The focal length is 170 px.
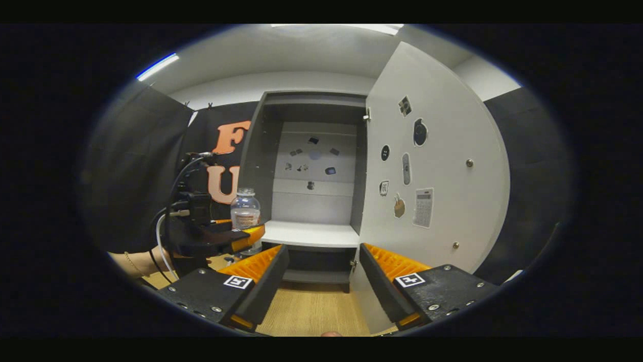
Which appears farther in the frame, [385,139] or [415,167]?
[385,139]

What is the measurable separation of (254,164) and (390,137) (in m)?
0.436

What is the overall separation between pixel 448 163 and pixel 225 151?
116.1 cm

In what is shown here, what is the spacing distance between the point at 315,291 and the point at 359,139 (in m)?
0.785

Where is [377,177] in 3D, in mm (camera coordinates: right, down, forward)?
(133, -11, 366)

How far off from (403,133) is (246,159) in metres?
0.427

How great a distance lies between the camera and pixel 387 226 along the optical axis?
28.0 centimetres

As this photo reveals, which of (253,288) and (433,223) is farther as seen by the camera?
(433,223)

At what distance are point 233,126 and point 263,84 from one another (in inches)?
30.92

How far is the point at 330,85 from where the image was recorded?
1406mm

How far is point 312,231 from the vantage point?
2.022ft

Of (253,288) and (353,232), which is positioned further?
(353,232)

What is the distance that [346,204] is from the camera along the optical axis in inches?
30.16

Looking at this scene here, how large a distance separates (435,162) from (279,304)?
2.130 feet

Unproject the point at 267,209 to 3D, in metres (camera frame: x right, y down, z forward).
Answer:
(-0.250, 0.149, 0.712)

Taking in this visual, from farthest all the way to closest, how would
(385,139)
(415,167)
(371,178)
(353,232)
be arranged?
1. (353,232)
2. (371,178)
3. (385,139)
4. (415,167)

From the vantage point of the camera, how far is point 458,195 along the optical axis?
0.111m

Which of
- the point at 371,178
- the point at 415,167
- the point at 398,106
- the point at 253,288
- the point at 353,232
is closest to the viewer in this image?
the point at 253,288

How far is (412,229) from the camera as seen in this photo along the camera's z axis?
18.9 cm

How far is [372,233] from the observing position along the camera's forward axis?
36.0 centimetres

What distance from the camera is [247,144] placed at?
1.463 ft

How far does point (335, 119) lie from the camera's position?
73.0 cm

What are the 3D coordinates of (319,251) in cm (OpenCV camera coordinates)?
(-1.1, 44.5, 81.8)
